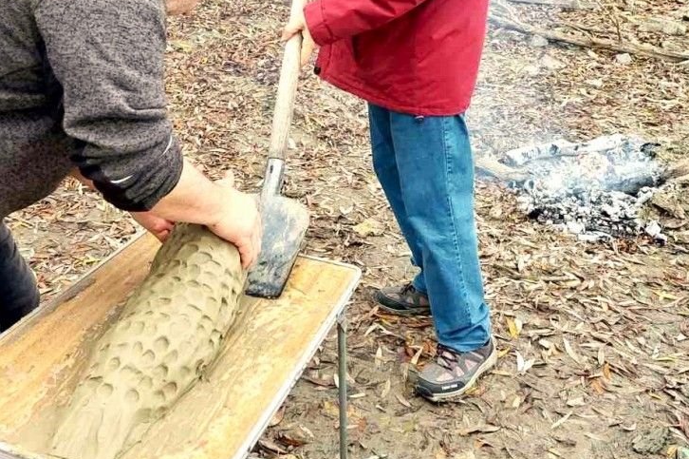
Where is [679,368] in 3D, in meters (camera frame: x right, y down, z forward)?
(1.46, 0.60, 3.45)

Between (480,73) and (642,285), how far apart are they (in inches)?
117

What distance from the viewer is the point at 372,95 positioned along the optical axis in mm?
2954

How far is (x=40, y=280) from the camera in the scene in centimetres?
397

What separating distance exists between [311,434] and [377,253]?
1324 millimetres

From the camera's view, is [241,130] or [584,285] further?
[241,130]

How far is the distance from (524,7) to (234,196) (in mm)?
6390

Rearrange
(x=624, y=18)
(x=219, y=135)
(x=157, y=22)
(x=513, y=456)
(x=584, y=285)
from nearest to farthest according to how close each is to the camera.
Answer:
(x=157, y=22) → (x=513, y=456) → (x=584, y=285) → (x=219, y=135) → (x=624, y=18)

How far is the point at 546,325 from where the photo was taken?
3718 mm

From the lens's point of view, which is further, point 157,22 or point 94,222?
point 94,222

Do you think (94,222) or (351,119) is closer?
(94,222)

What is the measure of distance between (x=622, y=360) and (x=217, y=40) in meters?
4.51

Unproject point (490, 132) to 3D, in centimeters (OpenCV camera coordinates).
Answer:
(102, -68, 554)

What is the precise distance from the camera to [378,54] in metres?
2.89

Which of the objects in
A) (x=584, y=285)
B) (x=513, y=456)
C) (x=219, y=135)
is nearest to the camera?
(x=513, y=456)

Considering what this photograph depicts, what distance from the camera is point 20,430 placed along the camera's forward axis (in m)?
1.83

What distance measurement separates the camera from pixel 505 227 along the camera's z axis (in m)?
4.43

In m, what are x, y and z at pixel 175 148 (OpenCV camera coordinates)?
(-0.40, -0.19, 1.86)

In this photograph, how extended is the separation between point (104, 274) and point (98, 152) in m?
0.85

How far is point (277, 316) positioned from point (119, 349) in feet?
1.66

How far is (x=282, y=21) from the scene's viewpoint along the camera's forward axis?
23.2 ft

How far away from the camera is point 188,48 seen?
6.51 metres

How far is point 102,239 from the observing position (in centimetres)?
432
